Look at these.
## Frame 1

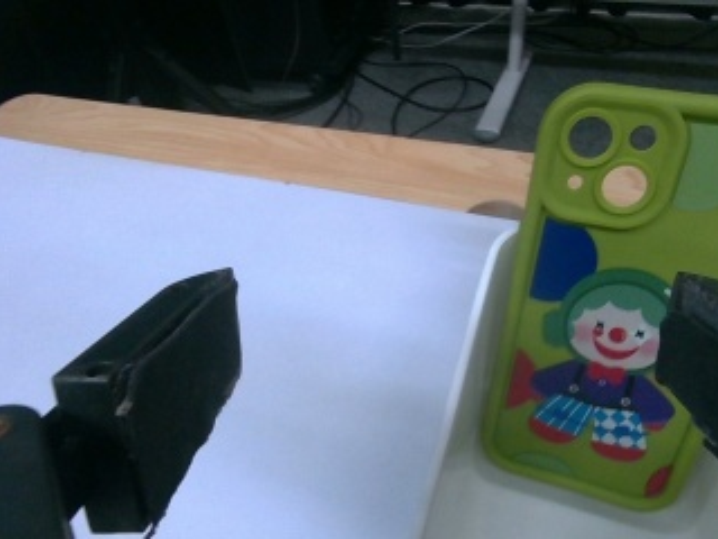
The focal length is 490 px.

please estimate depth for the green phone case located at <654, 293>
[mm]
152 mm
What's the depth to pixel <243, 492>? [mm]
221 mm
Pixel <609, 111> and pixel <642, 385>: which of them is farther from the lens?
pixel <642, 385>
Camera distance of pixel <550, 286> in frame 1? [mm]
164 mm
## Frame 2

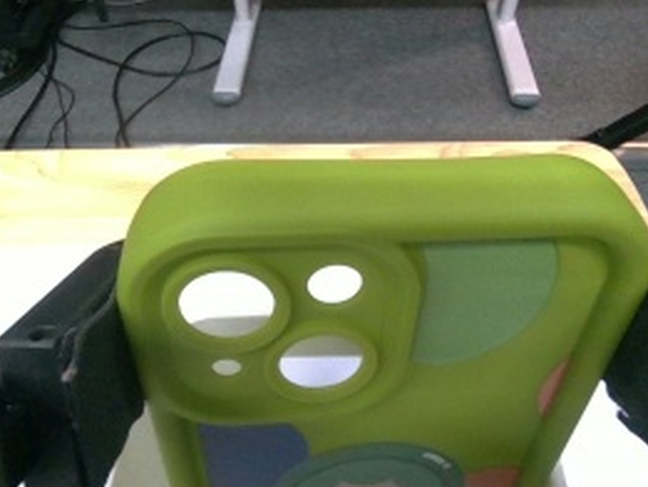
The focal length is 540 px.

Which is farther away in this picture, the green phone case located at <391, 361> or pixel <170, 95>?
pixel <170, 95>
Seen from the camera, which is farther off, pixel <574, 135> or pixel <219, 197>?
pixel <574, 135>
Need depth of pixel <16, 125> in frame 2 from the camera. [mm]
1349 mm
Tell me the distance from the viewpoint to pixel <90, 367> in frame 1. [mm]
64 mm
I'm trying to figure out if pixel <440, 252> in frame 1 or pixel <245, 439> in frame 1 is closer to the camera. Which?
pixel <245, 439> in frame 1
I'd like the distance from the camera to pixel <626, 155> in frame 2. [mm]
1270 mm
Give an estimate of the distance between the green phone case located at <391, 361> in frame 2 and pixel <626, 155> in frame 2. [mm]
1401 mm
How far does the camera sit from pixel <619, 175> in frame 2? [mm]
335 mm
